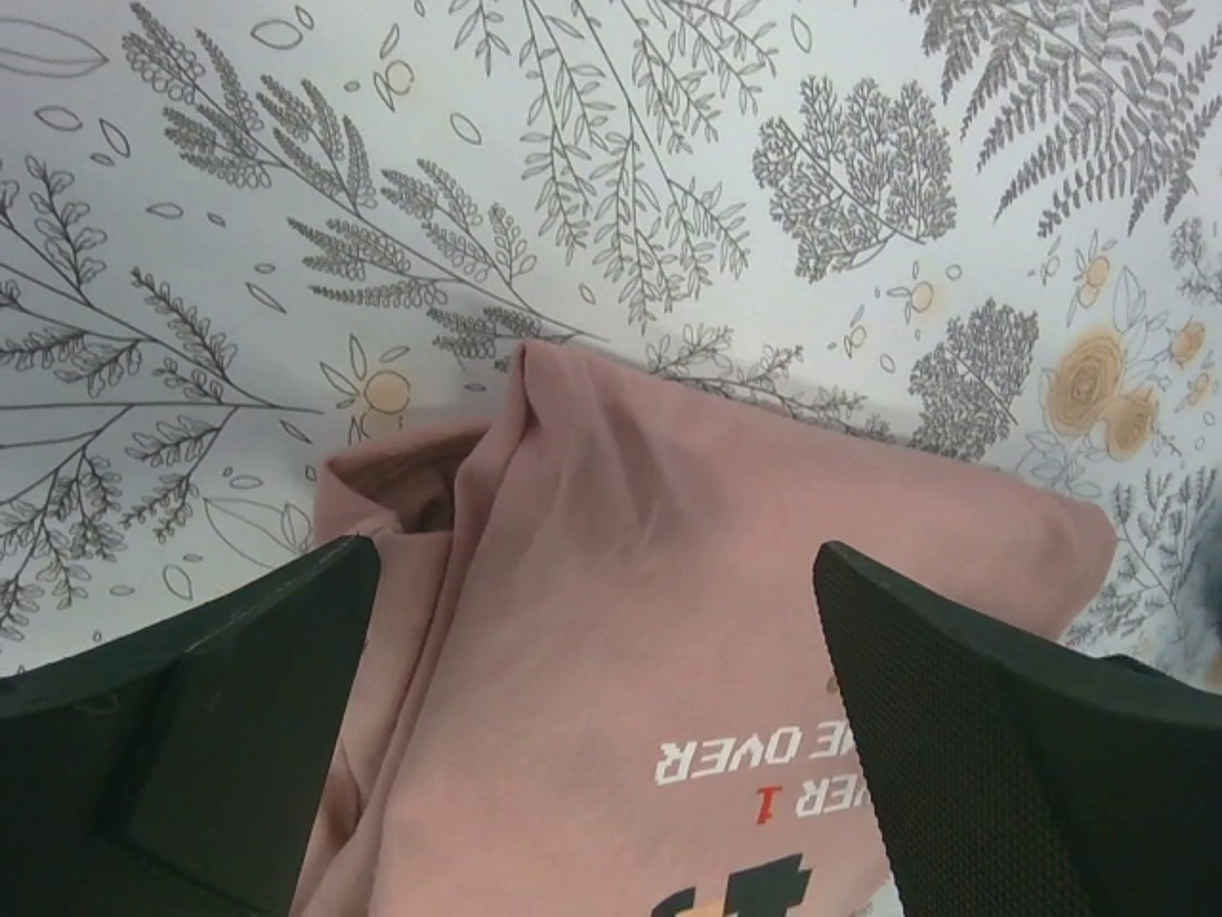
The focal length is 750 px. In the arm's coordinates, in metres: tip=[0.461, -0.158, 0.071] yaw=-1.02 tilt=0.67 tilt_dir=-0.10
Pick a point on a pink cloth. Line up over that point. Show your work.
Pink cloth: pixel (596, 721)
Going straight down, the gripper lands at: (564, 530)
Gap right in the image ≈ 0.010 m
Gap up in the image ≈ -0.056 m
Image right, in the arm's axes = (cos(yaw), sin(yaw)) = (cos(-1.02), sin(-1.02)) = (0.523, -0.852)
Image up, in the arm's axes = (-sin(yaw), cos(yaw)) = (0.852, 0.523)
Move = gap right * image right + gap up * image up = 0.010 * (0.523, -0.852) + (-0.056) * (0.852, 0.523) = (-0.042, -0.038) m
Goal = tip + move = (0.461, -0.158) + (-0.042, -0.038) = (0.419, -0.196) m
Distance to move = sqrt((-0.042)^2 + (-0.038)^2) = 0.057 m
Lined up before the move (within 0.02 m)? 0.057 >= 0.02, so no
